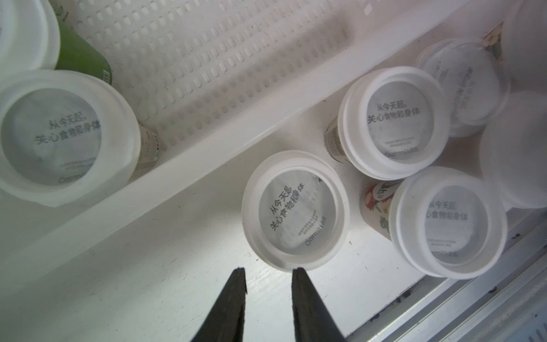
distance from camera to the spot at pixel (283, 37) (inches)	8
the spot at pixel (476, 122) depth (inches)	6
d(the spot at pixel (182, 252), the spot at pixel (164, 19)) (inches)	8
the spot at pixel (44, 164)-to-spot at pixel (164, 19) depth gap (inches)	3
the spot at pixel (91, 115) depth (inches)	4
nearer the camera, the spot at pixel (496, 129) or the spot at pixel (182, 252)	spot at pixel (496, 129)
